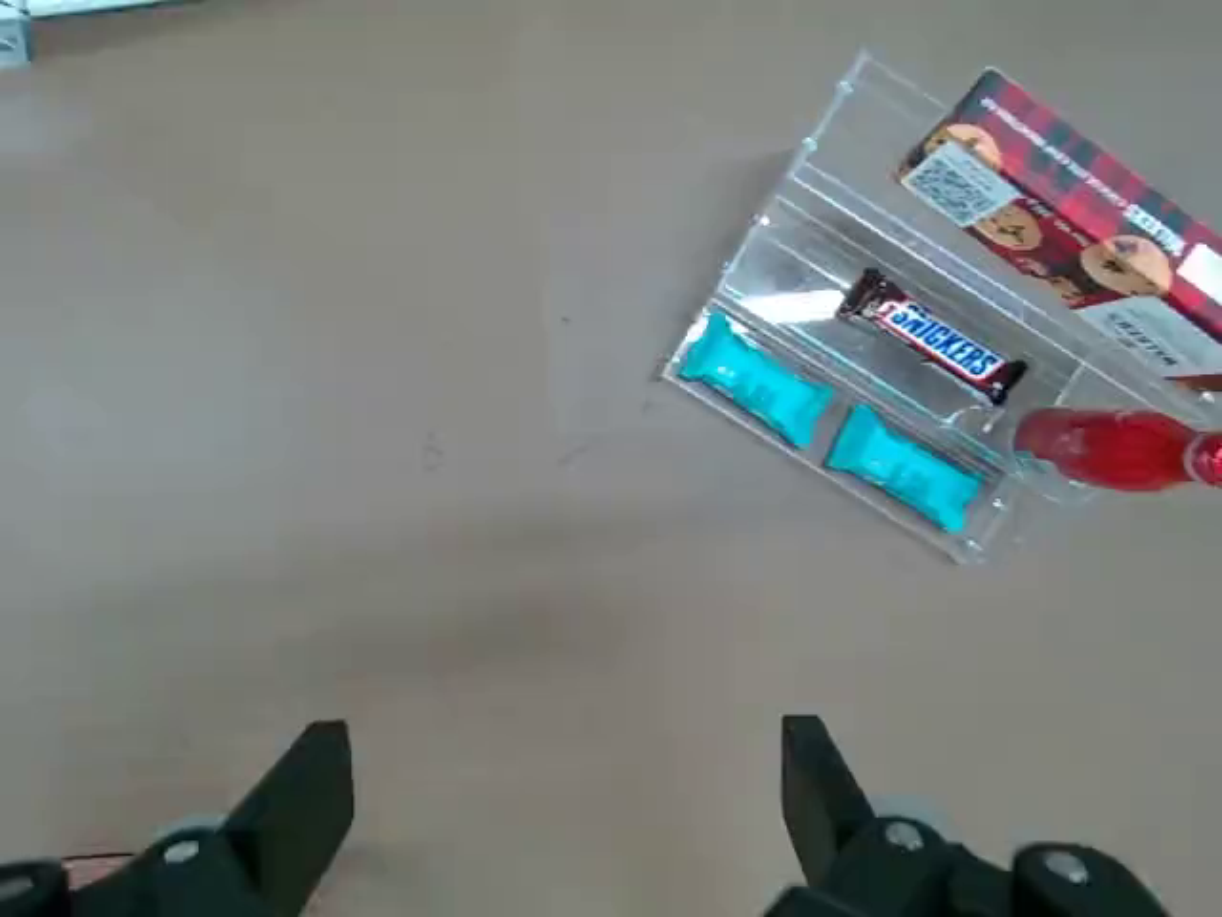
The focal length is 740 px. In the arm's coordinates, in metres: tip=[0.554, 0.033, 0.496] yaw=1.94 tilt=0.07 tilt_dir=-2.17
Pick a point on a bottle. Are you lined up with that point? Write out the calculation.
Bottle: pixel (1121, 449)
Spot straight below the gripper: (627, 491)
Error right in the picture ≈ 0.299 m
Error up in the picture ≈ 0.043 m
Picture right, in the arm's axes = (cos(yaw), sin(yaw)) = (cos(1.94), sin(1.94)) = (-0.361, 0.933)
Picture up, in the arm's axes = (-sin(yaw), cos(yaw)) = (-0.933, -0.361)
Move = error right × picture right + error up × picture up = 0.299 × (-0.361, 0.933) + 0.043 × (-0.933, -0.361) = (-0.148, 0.263) m
Goal = tip + move = (0.554, 0.033) + (-0.148, 0.263) = (0.406, 0.296) m
Distance to move = √((-0.148)² + 0.263²) = 0.302 m
Lined up (within 0.02 m)? 0.302 ≥ 0.02, so no
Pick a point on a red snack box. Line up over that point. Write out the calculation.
Red snack box: pixel (1003, 163)
Spot straight below the gripper: (627, 491)
Error right in the picture ≈ 0.205 m
Error up in the picture ≈ 0.197 m
Picture right, in the arm's axes = (cos(yaw), sin(yaw)) = (cos(1.94), sin(1.94)) = (-0.361, 0.933)
Picture up, in the arm's axes = (-sin(yaw), cos(yaw)) = (-0.933, -0.361)
Move = error right × picture right + error up × picture up = 0.205 × (-0.361, 0.933) + 0.197 × (-0.933, -0.361) = (-0.258, 0.120) m
Goal = tip + move = (0.554, 0.033) + (-0.258, 0.120) = (0.296, 0.153) m
Distance to move = √((-0.258)² + 0.120²) = 0.285 m
Lined up before moving (within 0.02 m)? 0.285 ≥ 0.02, so no
